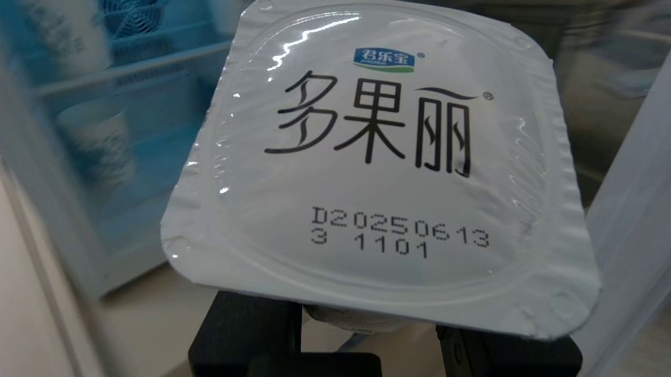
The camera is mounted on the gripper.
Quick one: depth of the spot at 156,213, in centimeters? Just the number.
43.3

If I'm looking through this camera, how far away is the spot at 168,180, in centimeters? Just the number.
48.3

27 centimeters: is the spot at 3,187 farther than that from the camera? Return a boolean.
true

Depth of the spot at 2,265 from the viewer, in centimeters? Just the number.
43.5

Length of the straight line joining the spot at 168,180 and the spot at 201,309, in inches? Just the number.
7.0

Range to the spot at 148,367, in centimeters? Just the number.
34.5

